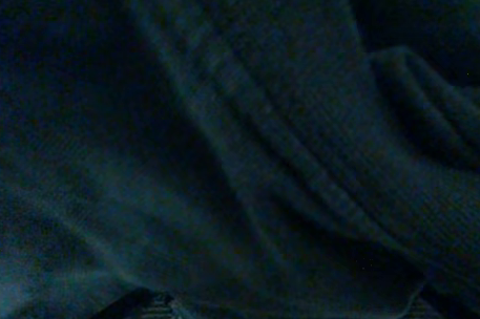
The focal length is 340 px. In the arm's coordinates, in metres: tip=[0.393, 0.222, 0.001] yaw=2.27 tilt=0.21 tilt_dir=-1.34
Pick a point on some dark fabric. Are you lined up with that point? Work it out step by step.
Dark fabric: pixel (285, 152)
Spot straight below the gripper: (285, 297)
Gap right in the picture: about 0.000 m
Gap up in the picture: about 0.042 m
Picture right, in the arm's axes = (cos(yaw), sin(yaw)) = (cos(2.27), sin(2.27)) = (-0.644, 0.765)
Picture up, in the arm's axes = (-sin(yaw), cos(yaw)) = (-0.765, -0.644)
Move = gap right * picture right + gap up * picture up = 0.000 * (-0.644, 0.765) + 0.042 * (-0.765, -0.644) = (-0.032, -0.027) m
Goal = tip + move = (0.393, 0.222) + (-0.032, -0.027) = (0.361, 0.195) m
Distance to move = sqrt((-0.032)^2 + (-0.027)^2) = 0.042 m
Lined up (within 0.02 m)? 0.042 >= 0.02, so no
